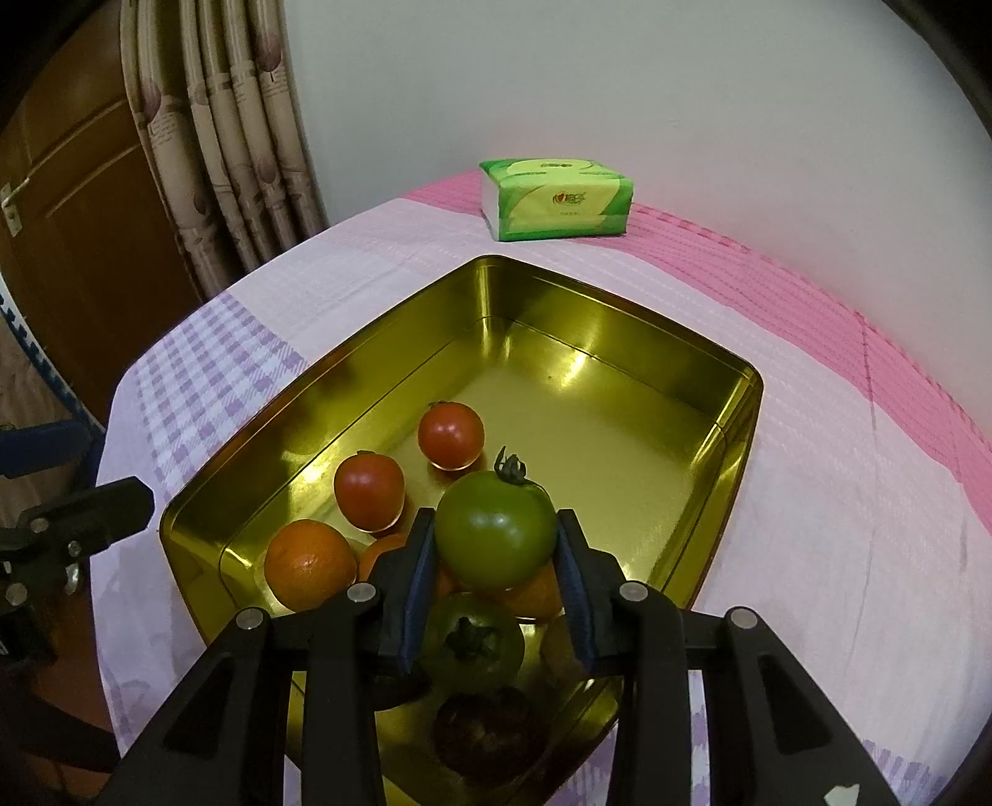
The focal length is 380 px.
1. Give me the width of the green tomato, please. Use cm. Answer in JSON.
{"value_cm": 3.6}
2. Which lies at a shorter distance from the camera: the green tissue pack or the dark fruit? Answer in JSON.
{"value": "dark fruit"}
